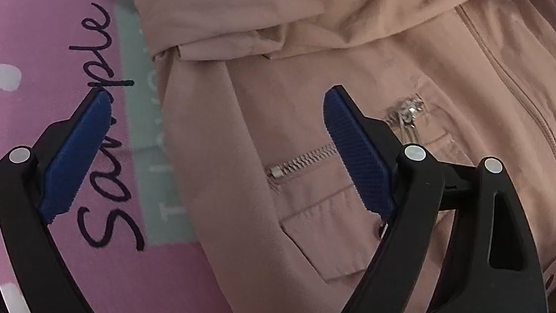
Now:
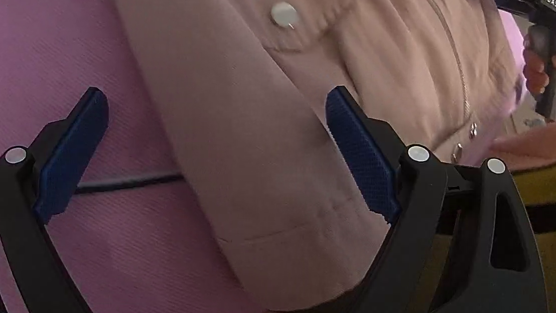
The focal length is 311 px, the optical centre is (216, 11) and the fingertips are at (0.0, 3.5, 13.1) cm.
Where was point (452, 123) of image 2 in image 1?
[549, 257]
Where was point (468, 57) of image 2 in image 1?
out of view
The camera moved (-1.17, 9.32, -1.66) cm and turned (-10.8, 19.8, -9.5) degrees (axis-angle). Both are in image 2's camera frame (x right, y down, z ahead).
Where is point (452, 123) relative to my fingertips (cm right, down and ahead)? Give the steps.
Match in image 1: (549, 257)
Lens distortion: too large to triangulate
Depth by eye ≈ 15.7 cm
Right of the camera ≈ 16.2 cm
Down from the camera ≈ 7.6 cm
From the fingertips = (right, down, depth) - fingertips = (16.2, 7.6, 15.7) - (0.0, 3.5, 13.1) = (16.2, 4.1, 2.6) cm
Between the fingers? no
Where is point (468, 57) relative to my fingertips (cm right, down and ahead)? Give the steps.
Match in image 1: out of view, so can't triangulate
Depth by eye ≈ 19.2 cm
Right of the camera ≈ 20.9 cm
Down from the camera ≈ 3.8 cm
From the fingertips = (right, down, depth) - fingertips = (20.9, 3.8, 19.2) - (0.0, 3.5, 13.1) = (20.9, 0.3, 6.1) cm
Between the fingers? no
